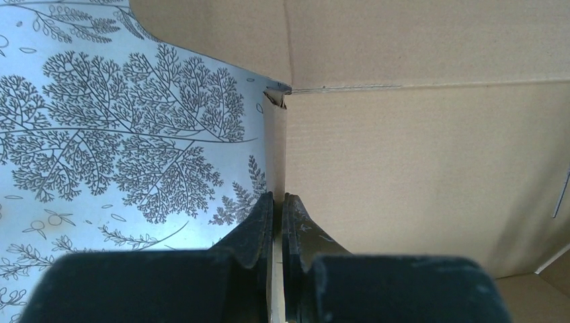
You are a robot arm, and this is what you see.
I want to know how far point <438, 140> is from the camera. Report lengths in cm. 20.5
What is the direct line distance between point <37, 146> and point <354, 286> (cm)? 19.1
How far away from the viewer does point <34, 85> sit (cm)? 14.8
Tell me if point <37, 146> is farther away than point <425, 249>. No.
